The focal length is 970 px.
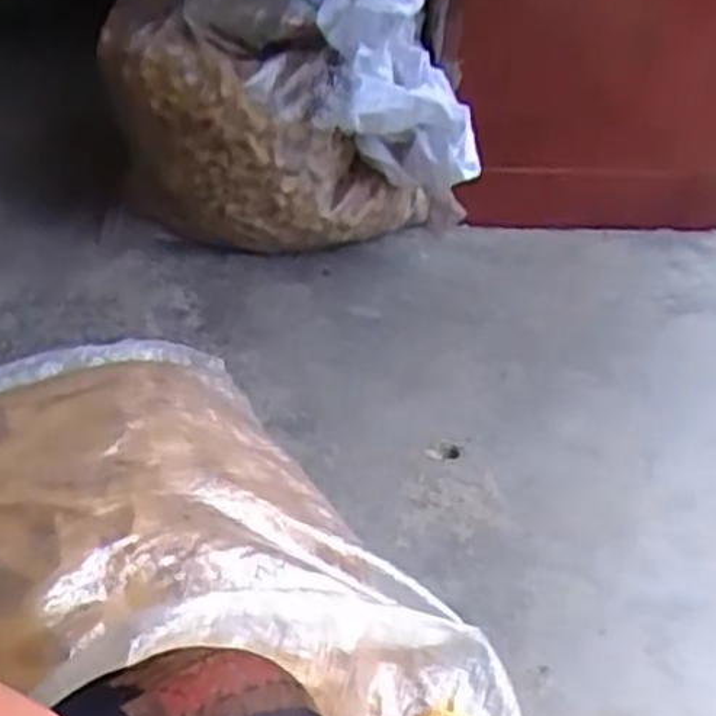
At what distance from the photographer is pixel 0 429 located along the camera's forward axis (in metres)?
0.84

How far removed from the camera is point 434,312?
1.37 metres

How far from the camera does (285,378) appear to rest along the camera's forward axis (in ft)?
3.87

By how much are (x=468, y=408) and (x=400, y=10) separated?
21.60 inches

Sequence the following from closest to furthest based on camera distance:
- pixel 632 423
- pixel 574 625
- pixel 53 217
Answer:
pixel 574 625 < pixel 632 423 < pixel 53 217

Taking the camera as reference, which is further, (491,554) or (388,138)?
(388,138)

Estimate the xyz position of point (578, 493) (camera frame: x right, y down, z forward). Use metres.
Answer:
(0.241, 0.149, 1.072)

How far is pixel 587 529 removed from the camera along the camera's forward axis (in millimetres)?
1027

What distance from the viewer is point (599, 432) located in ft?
3.86

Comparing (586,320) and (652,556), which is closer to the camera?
(652,556)

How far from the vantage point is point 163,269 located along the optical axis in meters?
1.34

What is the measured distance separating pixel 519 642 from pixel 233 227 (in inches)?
29.43

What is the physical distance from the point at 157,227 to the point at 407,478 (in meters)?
0.61

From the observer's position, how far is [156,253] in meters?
1.39

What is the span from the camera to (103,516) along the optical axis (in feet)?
2.42

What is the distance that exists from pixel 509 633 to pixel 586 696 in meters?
0.09

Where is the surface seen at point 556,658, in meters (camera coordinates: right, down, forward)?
(0.182, 0.275, 0.883)

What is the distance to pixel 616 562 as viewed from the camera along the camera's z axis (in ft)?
3.25

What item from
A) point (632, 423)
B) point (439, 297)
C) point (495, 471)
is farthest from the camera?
point (439, 297)

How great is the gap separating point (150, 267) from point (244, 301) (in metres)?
0.16

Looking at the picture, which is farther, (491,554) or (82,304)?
(82,304)

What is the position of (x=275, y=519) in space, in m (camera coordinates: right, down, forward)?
(-0.071, 0.138, 0.822)

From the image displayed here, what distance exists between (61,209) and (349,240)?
0.49 m
